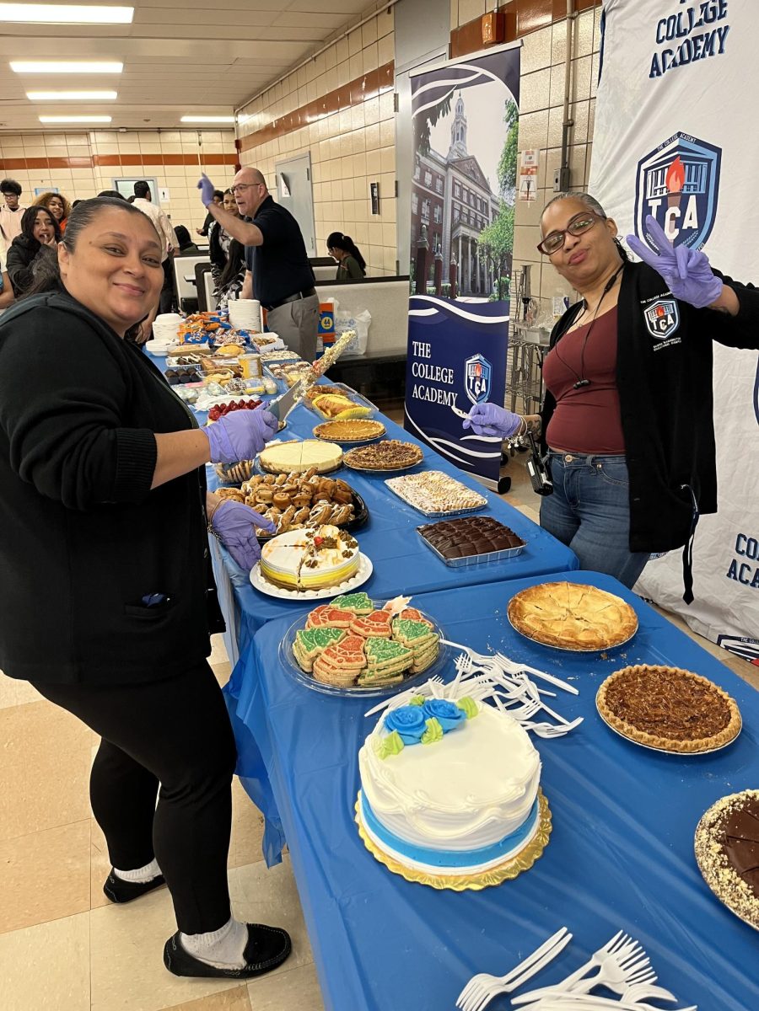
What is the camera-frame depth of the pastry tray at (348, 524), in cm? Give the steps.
Edges: (261, 544), (362, 498)
True size across the line of sight ≈ 31.1 cm
Apparent size = √((362 - 261)² + (544 - 498)²) = 111 px
Focal length ≈ 700 px
Distance from the camera = focal length × true size / apparent size = 700 × 31.1 / 111 = 196.1 cm
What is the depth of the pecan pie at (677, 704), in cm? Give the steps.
Edges: (596, 691), (742, 729)
True size across the line of sight ≈ 24.5 cm
Apparent size = √((742 - 596)² + (729 - 691)²) = 151 px
Distance from the camera = focal length × true size / apparent size = 700 × 24.5 / 151 = 113.6 cm
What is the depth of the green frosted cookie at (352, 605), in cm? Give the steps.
Edges: (330, 607), (373, 601)
True size across the line of sight ≈ 8.9 cm
Apparent size = √((373 - 330)² + (607 - 601)²) = 43 px
Distance from the camera = focal length × true size / apparent size = 700 × 8.9 / 43 = 144.9 cm
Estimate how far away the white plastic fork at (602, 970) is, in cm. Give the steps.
Edges: (516, 1010), (632, 939)
True size across the line of sight ≈ 15.3 cm
Apparent size = √((632 - 516)² + (1010 - 939)²) = 136 px
Distance from the camera = focal length × true size / apparent size = 700 × 15.3 / 136 = 78.8 cm
